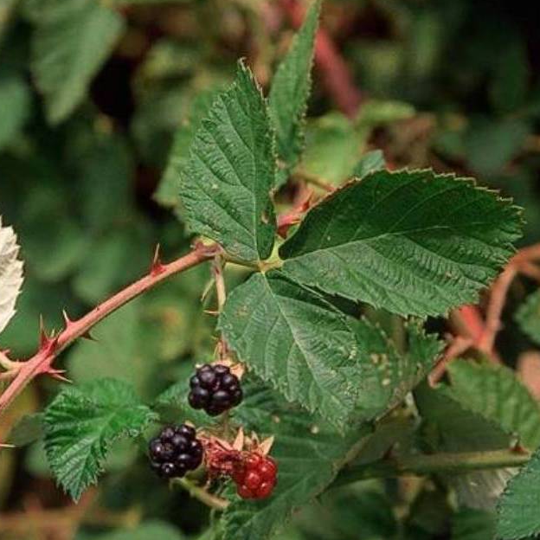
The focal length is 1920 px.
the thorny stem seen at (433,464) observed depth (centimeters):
58
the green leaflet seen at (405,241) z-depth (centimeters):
53
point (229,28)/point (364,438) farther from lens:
point (229,28)
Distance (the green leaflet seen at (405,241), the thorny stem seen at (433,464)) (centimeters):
8
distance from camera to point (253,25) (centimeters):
83
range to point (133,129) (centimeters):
83
